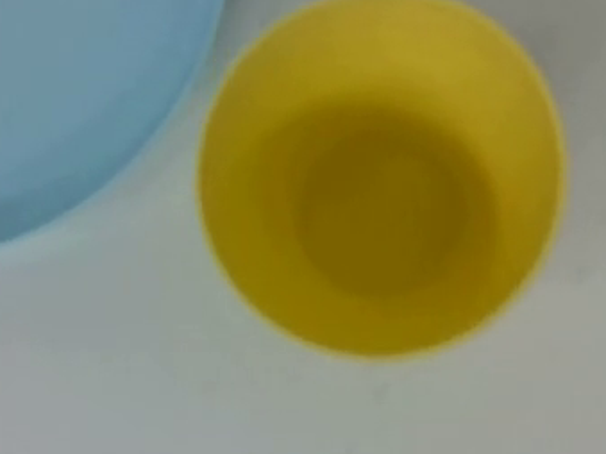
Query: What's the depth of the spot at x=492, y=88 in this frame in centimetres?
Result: 26.5
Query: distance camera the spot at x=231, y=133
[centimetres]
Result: 26.5
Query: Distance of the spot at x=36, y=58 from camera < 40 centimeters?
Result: yes
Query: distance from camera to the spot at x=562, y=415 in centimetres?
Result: 30.5
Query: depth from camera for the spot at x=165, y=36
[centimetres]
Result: 32.2
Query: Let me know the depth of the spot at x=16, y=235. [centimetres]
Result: 32.0
